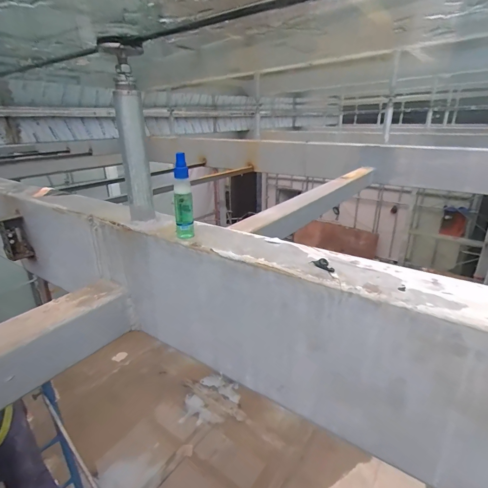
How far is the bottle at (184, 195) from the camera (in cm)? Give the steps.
Edge pixels: (179, 152), (186, 239)
Actual size ≈ 14.0 cm
Size in pixels = √((186 − 179)² + (239 − 152)²) = 87 px
Focal length ≈ 320 px
Depth = focal length × actual size / size in pixels = 320 × 14.0 / 87 = 51.5 cm
